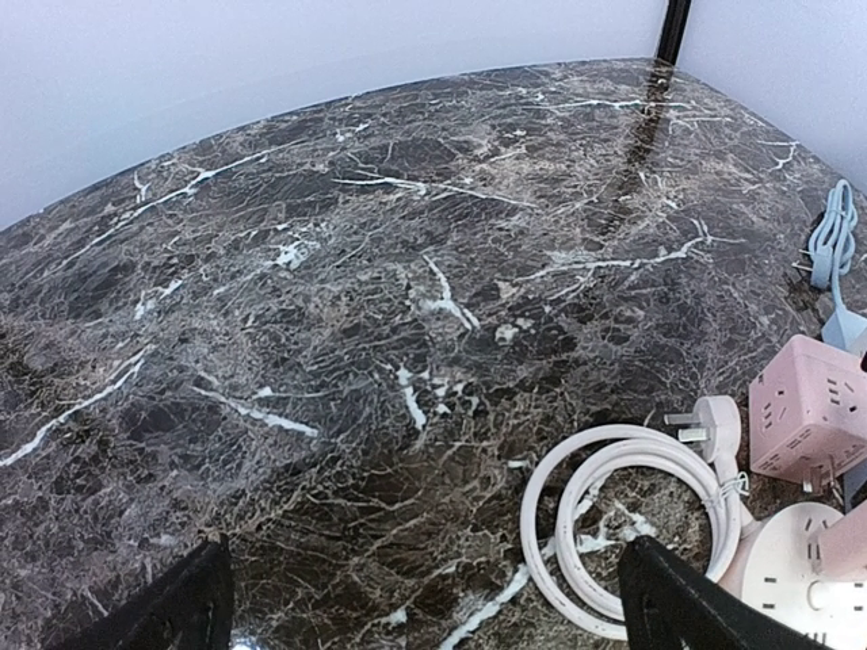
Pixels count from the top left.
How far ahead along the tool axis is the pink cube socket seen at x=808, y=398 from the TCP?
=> Around 8.2 cm
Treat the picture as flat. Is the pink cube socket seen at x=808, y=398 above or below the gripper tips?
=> Above
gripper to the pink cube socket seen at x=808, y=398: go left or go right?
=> Right
